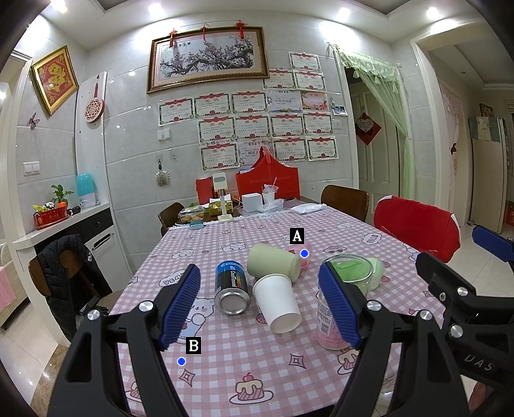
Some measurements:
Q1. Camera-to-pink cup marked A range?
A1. 459 mm

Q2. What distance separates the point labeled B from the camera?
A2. 229 mm

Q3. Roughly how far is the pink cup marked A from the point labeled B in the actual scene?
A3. 352 mm

